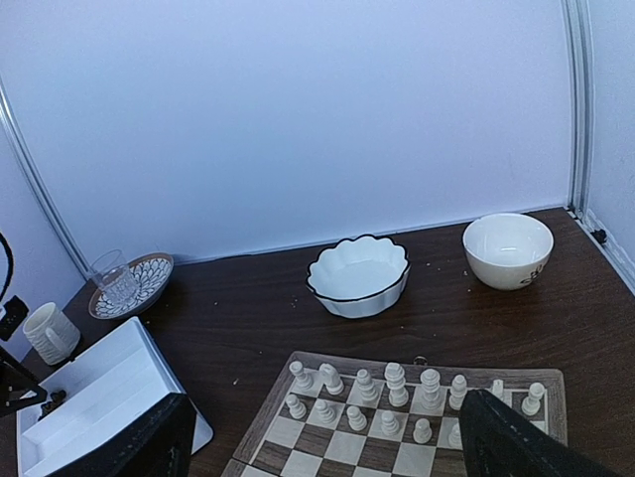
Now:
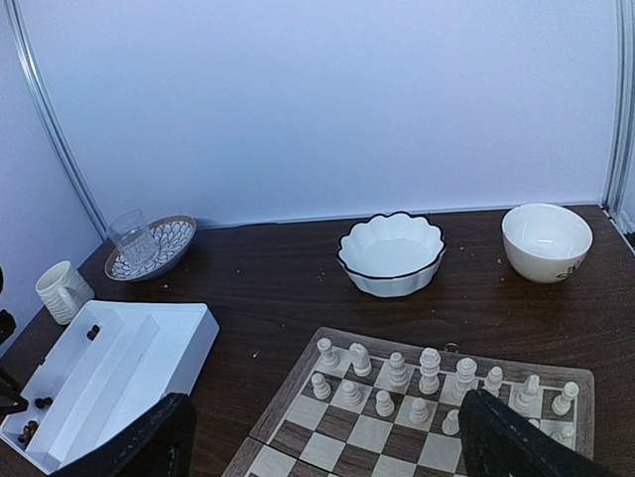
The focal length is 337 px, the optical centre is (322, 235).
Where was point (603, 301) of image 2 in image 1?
[571, 301]
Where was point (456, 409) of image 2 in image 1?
[425, 418]
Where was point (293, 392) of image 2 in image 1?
[271, 414]
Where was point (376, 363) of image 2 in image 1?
[347, 381]
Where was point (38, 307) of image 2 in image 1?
[27, 348]
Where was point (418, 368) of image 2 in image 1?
[385, 382]
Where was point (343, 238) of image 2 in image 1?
[312, 265]
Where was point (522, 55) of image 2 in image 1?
[473, 70]
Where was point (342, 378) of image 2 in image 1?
[316, 397]
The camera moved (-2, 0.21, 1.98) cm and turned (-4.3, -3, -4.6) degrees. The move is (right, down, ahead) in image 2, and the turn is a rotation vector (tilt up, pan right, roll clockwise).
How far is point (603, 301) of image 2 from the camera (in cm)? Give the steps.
In image 1: (571, 301)
Lens distortion: too large to triangulate
Depth ≈ 30.0 cm
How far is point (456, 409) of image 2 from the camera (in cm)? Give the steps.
In image 1: (425, 418)
Lens distortion: too large to triangulate
Depth ≈ 24.1 cm
